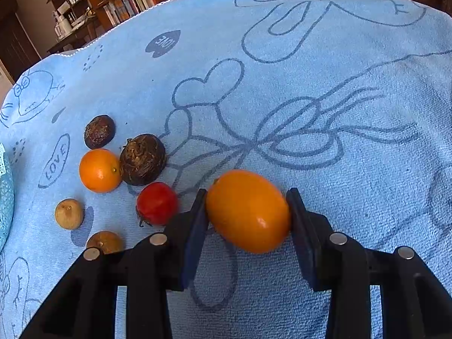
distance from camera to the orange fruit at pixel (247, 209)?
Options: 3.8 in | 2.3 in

3.8 in

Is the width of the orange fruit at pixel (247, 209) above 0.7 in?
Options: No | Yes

Yes

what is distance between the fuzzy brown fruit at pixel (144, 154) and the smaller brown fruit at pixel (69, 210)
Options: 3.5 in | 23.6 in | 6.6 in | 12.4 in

3.5 in

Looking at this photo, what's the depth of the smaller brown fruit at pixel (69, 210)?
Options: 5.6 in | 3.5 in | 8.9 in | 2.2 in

5.6 in

